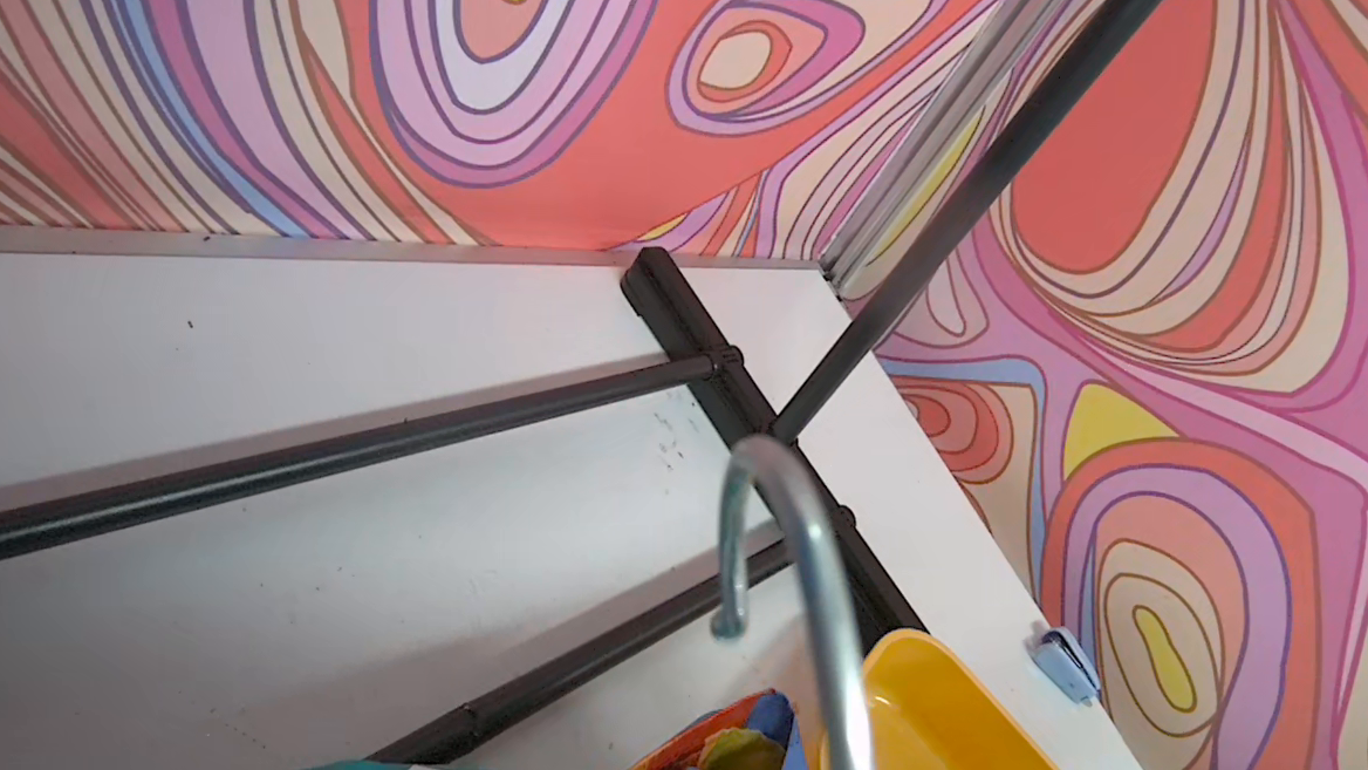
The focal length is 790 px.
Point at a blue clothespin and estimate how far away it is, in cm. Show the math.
Pixel: (1057, 654)
Opposite edges: (1041, 633), (1094, 699)
Span in pixels = √((1094 − 1041)² + (699 − 633)²) = 85 px
Actual span ≈ 7.0 cm
Depth = focal length × actual span ÷ span in pixels = 790 × 7.0 ÷ 85 = 65.1 cm
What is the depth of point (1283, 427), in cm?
64.0
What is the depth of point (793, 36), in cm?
65.9
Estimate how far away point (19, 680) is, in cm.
32.1
